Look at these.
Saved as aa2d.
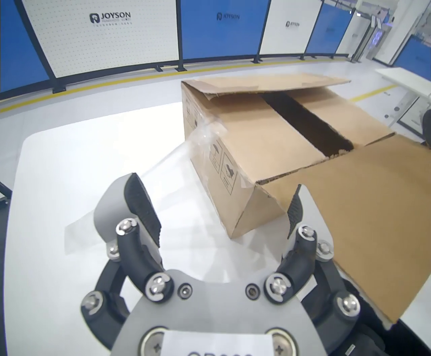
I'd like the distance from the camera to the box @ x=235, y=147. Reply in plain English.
The estimated depth of the box @ x=235, y=147 from the camera is 180 millimeters.
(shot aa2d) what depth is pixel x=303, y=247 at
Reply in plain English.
From the look of it, pixel x=303, y=247 is 76 millimeters from the camera.
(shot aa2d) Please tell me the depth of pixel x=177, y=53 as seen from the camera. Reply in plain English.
The camera sees pixel x=177, y=53 at a depth of 2103 millimeters.
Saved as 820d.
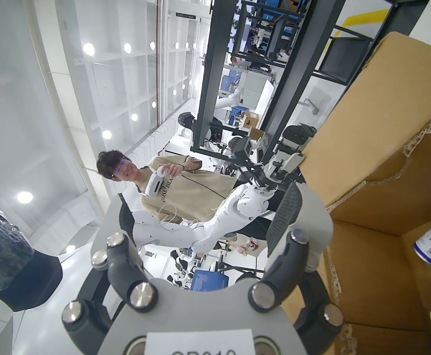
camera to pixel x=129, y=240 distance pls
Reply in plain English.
From the viewpoint of this photo, pixel x=129, y=240 is 81 millimeters away.
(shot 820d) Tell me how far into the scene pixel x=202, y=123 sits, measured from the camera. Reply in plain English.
Pixel x=202, y=123 sits 712 millimeters from the camera.
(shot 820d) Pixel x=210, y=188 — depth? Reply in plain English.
The camera depth at pixel x=210, y=188 is 953 millimeters.
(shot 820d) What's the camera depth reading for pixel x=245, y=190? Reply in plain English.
Along the camera's viewing axis, pixel x=245, y=190 is 492 millimeters out.
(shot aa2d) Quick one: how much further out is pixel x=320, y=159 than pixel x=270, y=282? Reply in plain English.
Subtracting the depth of pixel x=270, y=282 from that of pixel x=320, y=159 gives 119 millimeters.
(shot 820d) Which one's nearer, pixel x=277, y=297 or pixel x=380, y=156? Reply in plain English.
Of pixel x=277, y=297 and pixel x=380, y=156, the shallower in depth is pixel x=277, y=297.
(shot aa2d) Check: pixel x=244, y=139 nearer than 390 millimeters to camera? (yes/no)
yes
